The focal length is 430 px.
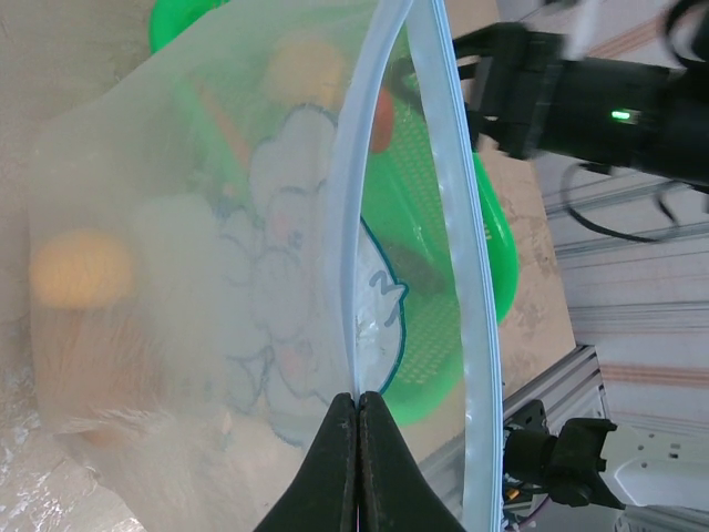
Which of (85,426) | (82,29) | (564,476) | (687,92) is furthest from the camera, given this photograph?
(564,476)

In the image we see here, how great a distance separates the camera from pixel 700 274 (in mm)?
632

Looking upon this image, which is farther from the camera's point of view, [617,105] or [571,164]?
[571,164]

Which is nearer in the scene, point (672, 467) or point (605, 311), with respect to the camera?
point (672, 467)

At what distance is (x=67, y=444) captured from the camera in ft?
0.948

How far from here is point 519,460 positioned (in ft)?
1.727

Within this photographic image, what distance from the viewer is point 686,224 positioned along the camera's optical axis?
2.076ft

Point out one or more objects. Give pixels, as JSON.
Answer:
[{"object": "zipper", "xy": [345, 278]}]

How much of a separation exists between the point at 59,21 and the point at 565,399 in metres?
0.777

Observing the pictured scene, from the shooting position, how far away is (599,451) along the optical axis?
44.8 cm

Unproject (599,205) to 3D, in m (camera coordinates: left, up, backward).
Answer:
(-0.417, 0.096, -0.716)

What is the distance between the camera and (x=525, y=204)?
68.7cm

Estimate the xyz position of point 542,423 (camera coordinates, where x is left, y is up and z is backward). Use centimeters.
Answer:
(-27.8, -23.2, -61.9)

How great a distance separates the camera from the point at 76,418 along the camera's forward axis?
0.287 metres

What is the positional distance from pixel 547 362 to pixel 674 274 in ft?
0.771

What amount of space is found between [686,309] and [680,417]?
0.181 m

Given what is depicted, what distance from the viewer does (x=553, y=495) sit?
481 mm

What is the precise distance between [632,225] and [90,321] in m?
0.750
